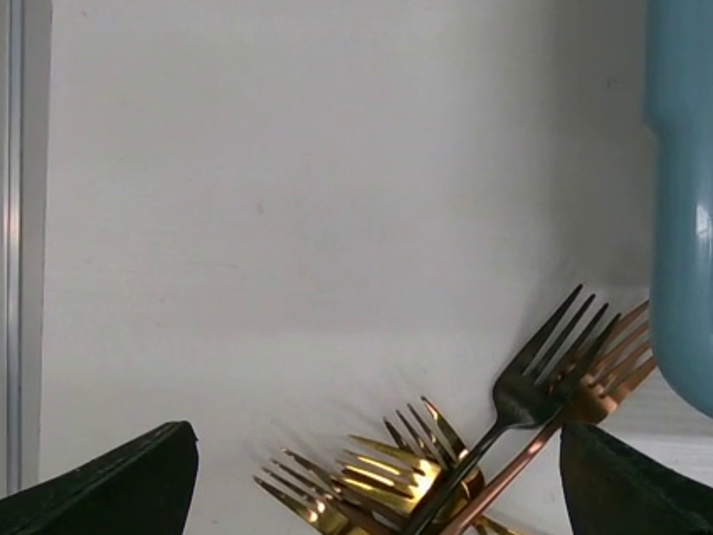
gripper pushed 4 cm where it points... still short of the brown fork located at <616, 372>? Reply YES or NO. -> YES.
Where is the brown fork located at <616, 372> left-right relative to the gripper fingers, and how far, in centimetres? Round it. Digits only. Use signs: + is right. -> 9
